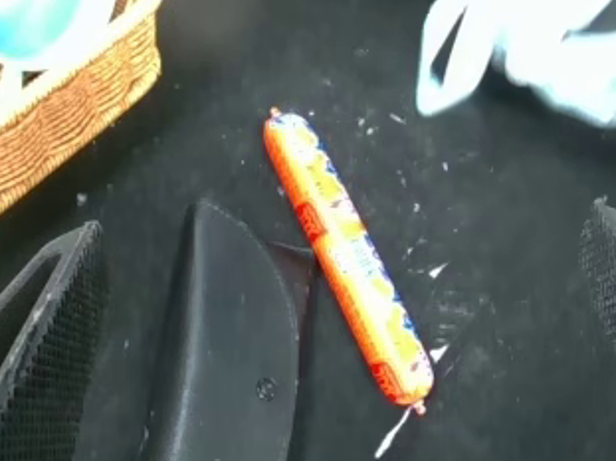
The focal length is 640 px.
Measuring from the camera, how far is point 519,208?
37.8 centimetres

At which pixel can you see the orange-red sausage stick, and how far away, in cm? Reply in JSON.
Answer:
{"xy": [345, 279], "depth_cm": 31.7}

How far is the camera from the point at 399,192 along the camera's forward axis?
1.197 ft

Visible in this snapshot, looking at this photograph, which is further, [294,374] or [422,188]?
[422,188]

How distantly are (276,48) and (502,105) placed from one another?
145 mm

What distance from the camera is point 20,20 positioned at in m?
0.283

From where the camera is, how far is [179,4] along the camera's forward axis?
15.24 inches

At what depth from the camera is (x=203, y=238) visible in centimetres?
28.9

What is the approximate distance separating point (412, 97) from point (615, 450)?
226 millimetres

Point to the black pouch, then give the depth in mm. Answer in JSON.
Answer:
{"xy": [206, 398], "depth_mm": 265}

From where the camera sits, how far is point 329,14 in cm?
40.5

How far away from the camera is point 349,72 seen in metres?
0.390

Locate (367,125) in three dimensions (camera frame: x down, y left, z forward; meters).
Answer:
(-0.061, -0.035, 0.378)

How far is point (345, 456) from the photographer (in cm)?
30.3

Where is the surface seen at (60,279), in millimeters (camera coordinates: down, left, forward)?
(8, 38, 96)

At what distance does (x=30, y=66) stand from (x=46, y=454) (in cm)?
23.3

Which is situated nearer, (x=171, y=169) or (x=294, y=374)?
(x=294, y=374)

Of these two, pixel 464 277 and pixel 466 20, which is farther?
pixel 464 277

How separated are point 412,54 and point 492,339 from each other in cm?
18.3
